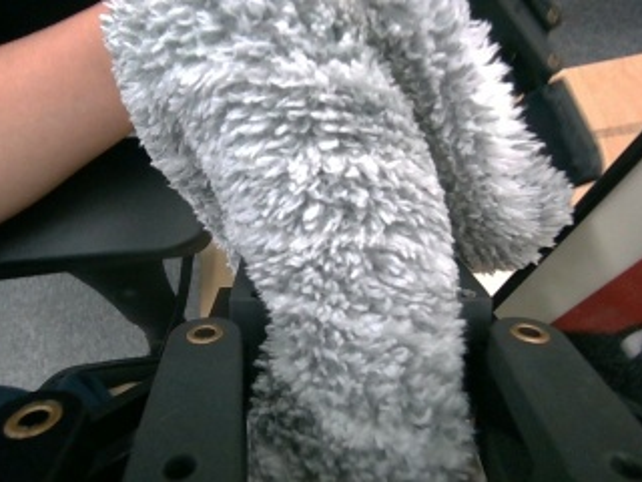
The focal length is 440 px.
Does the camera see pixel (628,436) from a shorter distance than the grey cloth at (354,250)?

yes

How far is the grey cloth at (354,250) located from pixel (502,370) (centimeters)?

Around 2.9 cm.

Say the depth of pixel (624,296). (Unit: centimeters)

Somewhere near 8.9 cm.

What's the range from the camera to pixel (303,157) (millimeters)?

Somewhere near 72 mm.

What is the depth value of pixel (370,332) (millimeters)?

Maybe 71 mm.

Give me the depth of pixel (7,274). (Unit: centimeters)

The camera is 27.2 cm from pixel (7,274).

